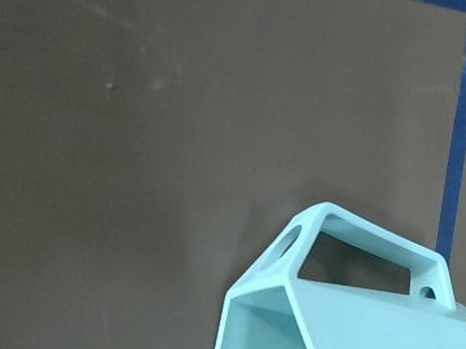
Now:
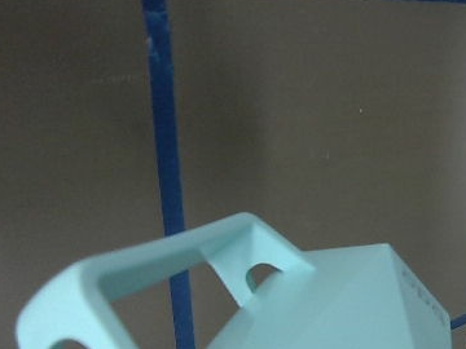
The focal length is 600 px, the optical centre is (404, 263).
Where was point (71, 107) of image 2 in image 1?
[397, 107]
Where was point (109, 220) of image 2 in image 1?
[397, 221]
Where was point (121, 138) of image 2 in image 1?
[424, 145]
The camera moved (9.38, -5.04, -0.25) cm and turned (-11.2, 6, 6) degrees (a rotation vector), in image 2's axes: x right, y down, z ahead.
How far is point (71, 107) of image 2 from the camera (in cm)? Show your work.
Same point in image 1: (397, 107)
Lens distortion: small
Corrected for the turn = (397, 107) rotated by (11.2, -6, -6) degrees = (307, -23)
Disparity in x = 307 − 71 = 236 px
Pixels from centre = 307 − 404 = -97 px
Depth = (focal length × move right − pixels from centre × move ahead) ÷ disparity = (600 × 9.38 − (-97) × (-0.25)) ÷ 236 = (5628 − 24.25) ÷ 236 = 5603.75 ÷ 236 = 23.7 cm
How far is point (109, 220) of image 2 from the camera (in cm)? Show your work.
Same point in image 1: (397, 221)
Lens distortion: small
Corrected for the turn = (397, 221) rotated by (11.2, -6, -6) degrees = (322, 104)
Disparity in x = 322 − 109 = 213 px
Pixels from centre = 322 − 404 = -82 px
Depth = (focal length × move right − pixels from centre × move ahead) ÷ disparity = (600 × 9.38 − (-82) × (-0.25)) ÷ 213 = (5628 − 20.5) ÷ 213 = 5607.5 ÷ 213 = 26.3 cm
